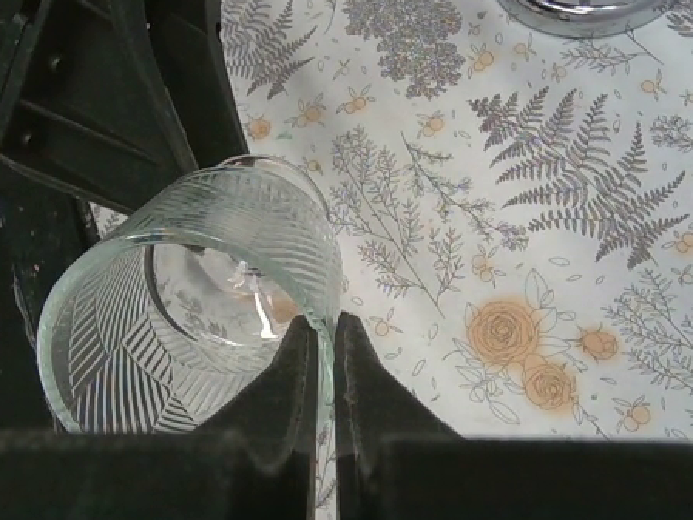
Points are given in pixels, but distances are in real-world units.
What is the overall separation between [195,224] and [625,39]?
37.5 centimetres

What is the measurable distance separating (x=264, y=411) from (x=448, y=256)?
12.83 inches

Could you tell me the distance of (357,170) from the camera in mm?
436

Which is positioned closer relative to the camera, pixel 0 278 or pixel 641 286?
pixel 641 286

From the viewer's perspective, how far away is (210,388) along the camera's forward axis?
0.598 ft

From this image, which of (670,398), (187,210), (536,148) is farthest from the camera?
(536,148)

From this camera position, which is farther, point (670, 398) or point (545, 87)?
point (545, 87)

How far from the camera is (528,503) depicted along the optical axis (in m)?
0.033

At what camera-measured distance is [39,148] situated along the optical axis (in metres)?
0.210

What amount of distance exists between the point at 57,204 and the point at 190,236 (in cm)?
42.1

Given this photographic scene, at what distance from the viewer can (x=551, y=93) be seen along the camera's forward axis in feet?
1.354

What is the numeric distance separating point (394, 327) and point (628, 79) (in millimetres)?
226

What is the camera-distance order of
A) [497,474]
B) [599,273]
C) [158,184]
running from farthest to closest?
1. [599,273]
2. [158,184]
3. [497,474]

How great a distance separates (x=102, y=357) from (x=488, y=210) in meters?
0.299

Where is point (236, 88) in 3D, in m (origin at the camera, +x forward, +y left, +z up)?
(0.483, 0.088, 0.137)

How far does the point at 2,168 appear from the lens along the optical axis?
20.83 inches

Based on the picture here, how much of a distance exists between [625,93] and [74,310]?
0.377 meters

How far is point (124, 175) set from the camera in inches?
8.36

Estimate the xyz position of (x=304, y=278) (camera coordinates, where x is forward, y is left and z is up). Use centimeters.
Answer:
(14.0, 1.0, -0.4)

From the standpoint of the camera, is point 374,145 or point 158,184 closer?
point 158,184

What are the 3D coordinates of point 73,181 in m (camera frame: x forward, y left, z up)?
(0.213, 0.097, 0.028)

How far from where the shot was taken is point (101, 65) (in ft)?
0.652

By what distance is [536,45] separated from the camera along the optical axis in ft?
1.395
